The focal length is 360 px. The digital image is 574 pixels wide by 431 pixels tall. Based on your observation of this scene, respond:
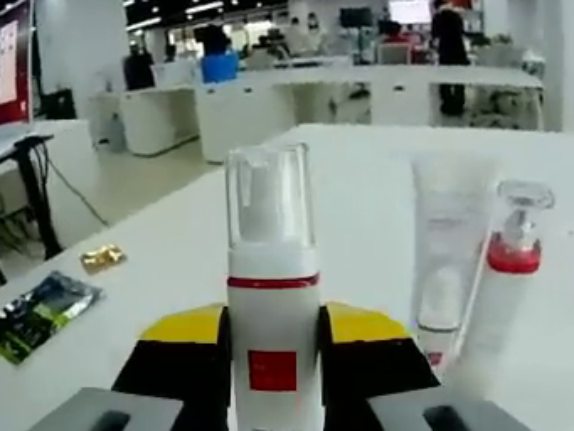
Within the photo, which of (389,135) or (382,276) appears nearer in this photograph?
(382,276)

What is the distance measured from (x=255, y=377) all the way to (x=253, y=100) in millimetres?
2759

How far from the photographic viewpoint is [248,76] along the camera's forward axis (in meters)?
3.070

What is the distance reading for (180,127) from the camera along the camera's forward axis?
146.59 inches

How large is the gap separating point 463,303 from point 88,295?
410 mm

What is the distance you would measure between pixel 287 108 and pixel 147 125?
1632 mm

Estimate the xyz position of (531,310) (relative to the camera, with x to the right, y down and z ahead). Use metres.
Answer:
(0.257, 0.114, 0.306)

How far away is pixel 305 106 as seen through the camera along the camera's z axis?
3.190 metres

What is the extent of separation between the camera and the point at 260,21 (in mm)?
4669

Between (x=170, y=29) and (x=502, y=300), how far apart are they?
5551 millimetres

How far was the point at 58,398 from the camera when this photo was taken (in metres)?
0.253

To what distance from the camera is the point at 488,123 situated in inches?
133.32

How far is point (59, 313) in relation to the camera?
0.356m

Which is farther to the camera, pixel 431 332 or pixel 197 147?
pixel 197 147

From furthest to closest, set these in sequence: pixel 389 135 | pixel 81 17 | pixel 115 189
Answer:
pixel 81 17, pixel 115 189, pixel 389 135

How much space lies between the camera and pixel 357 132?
1.004 meters

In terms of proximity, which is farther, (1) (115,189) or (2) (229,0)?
(2) (229,0)

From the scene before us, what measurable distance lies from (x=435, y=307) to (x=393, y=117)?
2225mm

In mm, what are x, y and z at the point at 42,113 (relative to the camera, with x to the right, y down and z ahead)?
(-3440, -1287, 4007)

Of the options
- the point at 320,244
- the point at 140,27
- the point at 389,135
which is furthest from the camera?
the point at 140,27

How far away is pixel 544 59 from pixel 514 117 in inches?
40.84

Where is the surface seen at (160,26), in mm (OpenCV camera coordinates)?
(-1947, -2845, 4645)

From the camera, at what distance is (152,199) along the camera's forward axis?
8.441 ft
